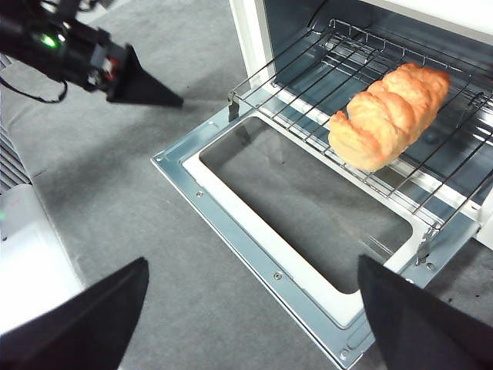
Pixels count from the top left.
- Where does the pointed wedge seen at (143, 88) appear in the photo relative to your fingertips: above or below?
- In the photo, the pointed wedge seen at (143, 88) is above the fingertips.
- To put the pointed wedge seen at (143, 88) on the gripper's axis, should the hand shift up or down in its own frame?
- Shift up.
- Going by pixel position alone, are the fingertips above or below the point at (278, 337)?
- In the camera image, the fingertips are above the point at (278, 337).
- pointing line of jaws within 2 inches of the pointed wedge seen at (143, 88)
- no
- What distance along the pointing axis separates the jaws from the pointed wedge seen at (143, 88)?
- 29.1 centimeters in the pointing direction.
